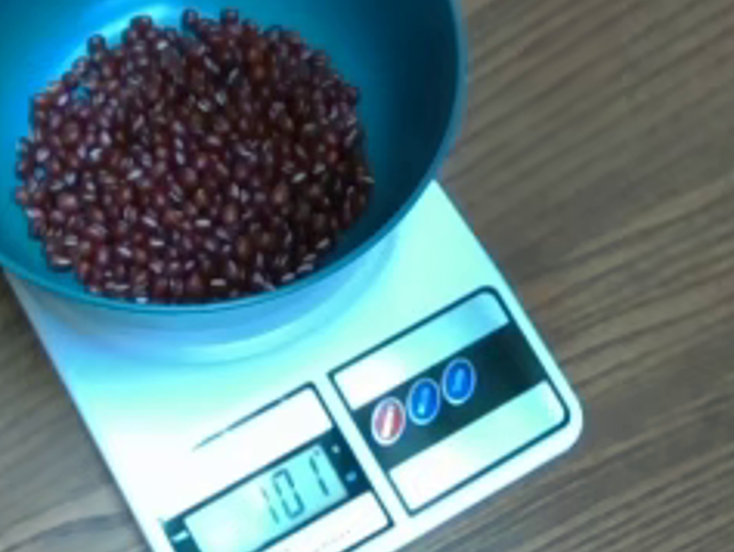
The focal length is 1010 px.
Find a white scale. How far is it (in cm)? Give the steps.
Position in the image: (311, 420)
Opposite edges: (112, 470), (487, 259)
Apparent size = √((487 - 112)² + (470 - 259)²) = 430 px
True size ≈ 15.1 cm
Distance = focal length × true size / apparent size = 1010 × 15.1 / 430 = 35.5 cm
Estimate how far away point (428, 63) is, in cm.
31.4
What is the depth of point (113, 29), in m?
0.363
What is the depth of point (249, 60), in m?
0.349
